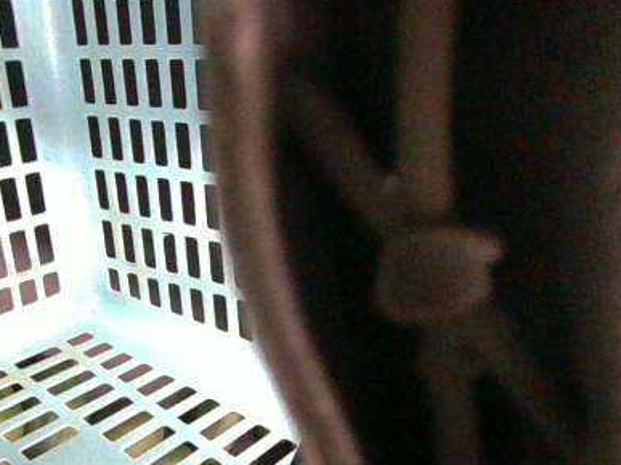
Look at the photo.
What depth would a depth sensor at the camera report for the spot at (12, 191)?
It's about 0.308 m away.
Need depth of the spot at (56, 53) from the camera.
About 0.303 m from the camera.
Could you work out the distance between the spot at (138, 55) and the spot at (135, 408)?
Roughly 0.153 m in a straight line.
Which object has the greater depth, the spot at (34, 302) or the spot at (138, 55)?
The spot at (34, 302), it's more distant.
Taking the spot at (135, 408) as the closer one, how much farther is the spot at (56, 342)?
About 0.042 m further away.
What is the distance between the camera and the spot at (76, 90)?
Depth: 0.307 m.
